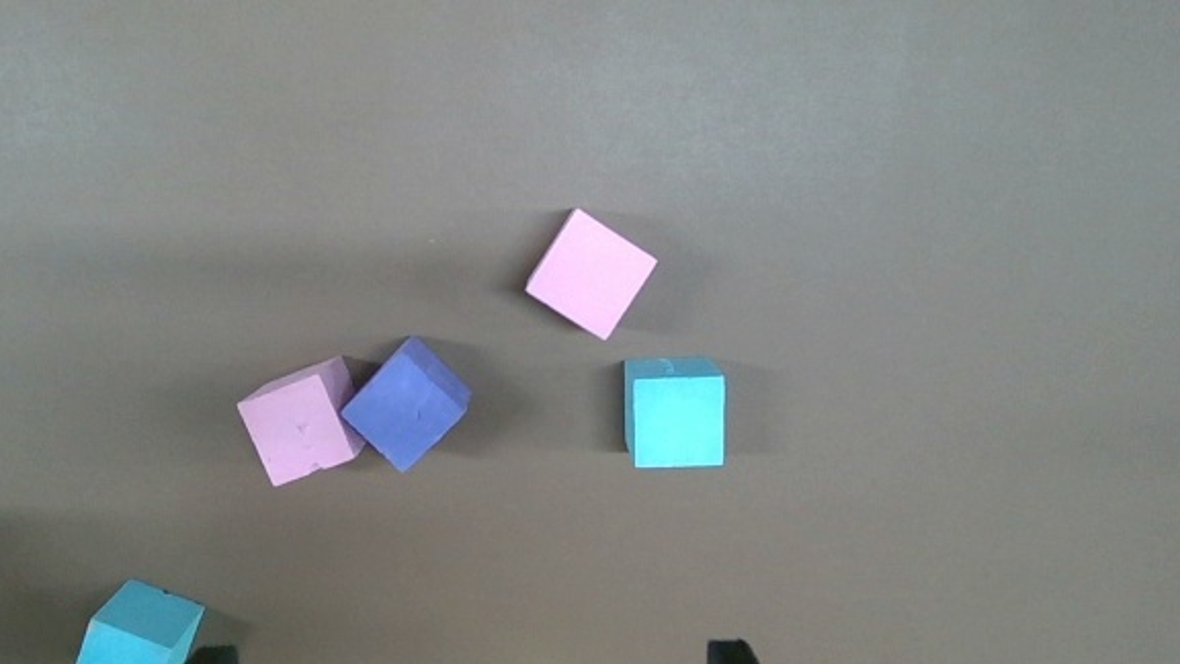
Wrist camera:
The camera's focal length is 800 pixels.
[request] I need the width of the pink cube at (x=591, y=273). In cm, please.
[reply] 6.1 centimeters
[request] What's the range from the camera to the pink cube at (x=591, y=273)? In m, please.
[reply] 0.487 meters
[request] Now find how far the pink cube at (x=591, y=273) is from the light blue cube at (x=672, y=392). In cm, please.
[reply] 9.4 centimeters
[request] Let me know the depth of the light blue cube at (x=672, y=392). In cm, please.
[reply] 50.8 centimeters
